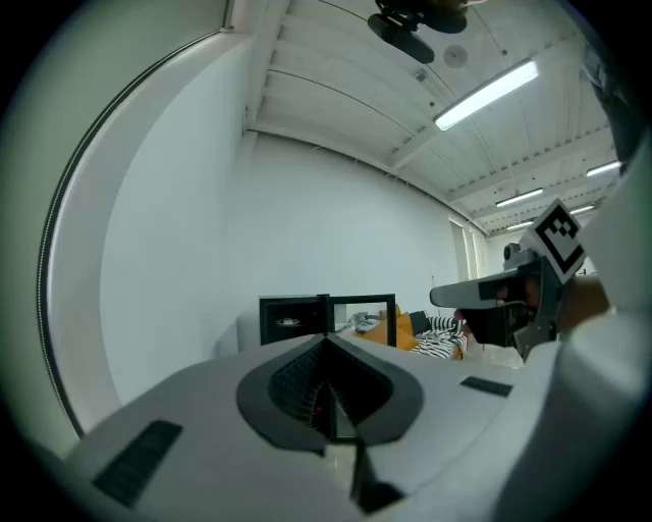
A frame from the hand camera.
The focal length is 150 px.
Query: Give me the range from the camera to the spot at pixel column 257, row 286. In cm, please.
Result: 118.9 centimeters
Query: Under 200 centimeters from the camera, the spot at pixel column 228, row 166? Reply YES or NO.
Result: YES
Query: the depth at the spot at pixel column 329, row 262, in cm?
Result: 150.4 centimeters
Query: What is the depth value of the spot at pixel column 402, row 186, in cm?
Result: 223.0 centimeters
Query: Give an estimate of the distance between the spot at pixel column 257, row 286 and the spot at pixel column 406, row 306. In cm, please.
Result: 181.2 centimeters
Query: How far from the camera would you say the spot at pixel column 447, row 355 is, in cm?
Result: 110.4 centimeters
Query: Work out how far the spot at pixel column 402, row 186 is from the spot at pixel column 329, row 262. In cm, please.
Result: 189.5 centimeters
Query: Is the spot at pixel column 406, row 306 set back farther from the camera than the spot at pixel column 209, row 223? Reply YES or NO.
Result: YES
